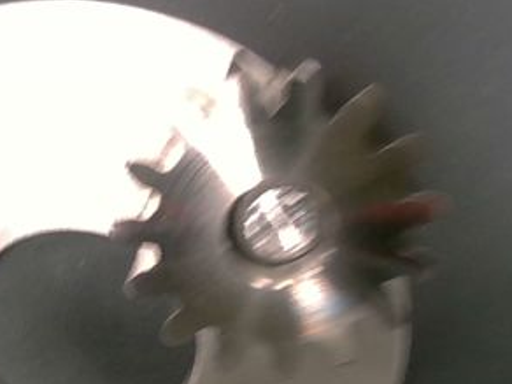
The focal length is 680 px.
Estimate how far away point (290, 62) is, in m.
0.129
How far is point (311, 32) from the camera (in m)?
0.128
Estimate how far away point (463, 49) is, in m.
0.130
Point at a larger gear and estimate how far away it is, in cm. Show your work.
Pixel: (281, 221)
Opposite edges: (164, 338), (376, 126)
Size in the image = sqrt((376 - 164)^2 + (338 - 126)^2) = 300 px
Real size: about 4.7 cm
Depth = focal length * real size / size in the image = 680 * 4.7 / 300 = 10.7 cm
